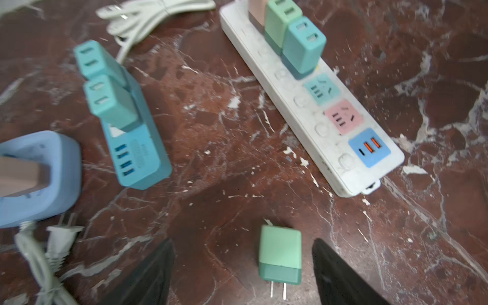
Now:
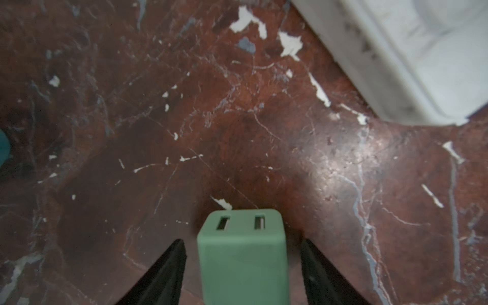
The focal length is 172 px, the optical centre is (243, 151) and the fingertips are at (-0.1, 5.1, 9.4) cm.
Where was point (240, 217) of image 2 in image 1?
[281, 231]
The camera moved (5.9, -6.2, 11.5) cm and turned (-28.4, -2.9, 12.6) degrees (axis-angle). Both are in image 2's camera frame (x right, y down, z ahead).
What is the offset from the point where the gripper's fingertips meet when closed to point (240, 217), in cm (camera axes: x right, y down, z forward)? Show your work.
Same point in image 1: (281, 231)
Lens distortion: small
Corrected for the turn = (281, 231) rotated by (28.4, 2.9, -12.6) degrees = (293, 131)
Shift in y = 131 - 217 = -86 px
Pixels from centre = 131 - 151 = -20 px
Depth = (focal length * move down - pixels from centre * move ahead) / shift = (172 * (-6.2) - (-20) * 11.5) / (-86) = (-1066.4 - (-230)) / (-86) = -836.4 / (-86) = 9.7 cm
Right of the camera: about -0.2 cm
Down from the camera: about 3.5 cm
From the fingertips = (right, down, depth) - fingertips = (-0.2, 3.5, 9.7) - (-0.1, 5.1, 9.4) = (-0.1, -1.6, 0.3) cm
Is that point where the fingertips would close? maybe
